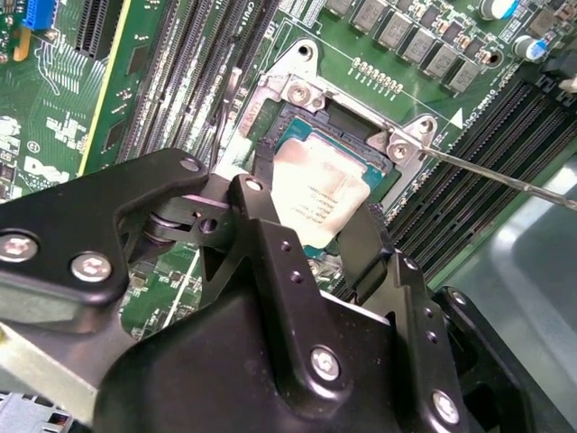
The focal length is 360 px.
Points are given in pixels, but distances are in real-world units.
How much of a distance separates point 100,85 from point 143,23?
0.041 meters

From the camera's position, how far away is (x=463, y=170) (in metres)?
0.152

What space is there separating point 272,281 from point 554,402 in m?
0.116

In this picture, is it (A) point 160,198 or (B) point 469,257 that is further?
(B) point 469,257

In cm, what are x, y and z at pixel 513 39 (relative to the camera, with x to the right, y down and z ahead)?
(8.1, -6.2, 12.6)

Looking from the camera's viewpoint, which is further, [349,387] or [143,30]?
[143,30]

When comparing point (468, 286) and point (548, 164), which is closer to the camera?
point (548, 164)

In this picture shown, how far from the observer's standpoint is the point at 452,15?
12.2 centimetres

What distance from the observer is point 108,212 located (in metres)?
0.075

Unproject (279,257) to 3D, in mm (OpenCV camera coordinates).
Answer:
(-2, 9, 79)

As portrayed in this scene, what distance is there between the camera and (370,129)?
14.3cm

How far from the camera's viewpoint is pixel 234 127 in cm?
14.3

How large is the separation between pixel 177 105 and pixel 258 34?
4.0 centimetres

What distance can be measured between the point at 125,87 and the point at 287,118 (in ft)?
0.190

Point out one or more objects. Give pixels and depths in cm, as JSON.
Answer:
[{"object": "cpu", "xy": [316, 194], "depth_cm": 14.5}, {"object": "open socket", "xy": [347, 136], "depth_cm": 14.4}]

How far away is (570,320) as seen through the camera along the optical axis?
127 mm

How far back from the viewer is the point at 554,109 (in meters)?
0.136

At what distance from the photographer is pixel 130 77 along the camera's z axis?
4.67 inches
